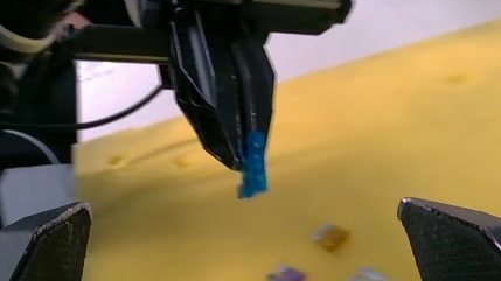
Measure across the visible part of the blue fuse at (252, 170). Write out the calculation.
Actual size: about 1.9 cm
Endpoints: (252, 132), (252, 196)
Size in the image = 196 - 132 = 64 px
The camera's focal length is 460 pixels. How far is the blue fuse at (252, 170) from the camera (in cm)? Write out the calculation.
Depth = focal length * actual size / size in the image = 460 * 1.9 / 64 = 13.7 cm
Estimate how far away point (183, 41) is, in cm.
16.9
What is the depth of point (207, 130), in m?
0.148
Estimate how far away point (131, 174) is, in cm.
38.6
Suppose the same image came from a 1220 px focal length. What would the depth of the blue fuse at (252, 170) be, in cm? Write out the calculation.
Depth = focal length * actual size / size in the image = 1220 * 1.9 / 64 = 36.2 cm
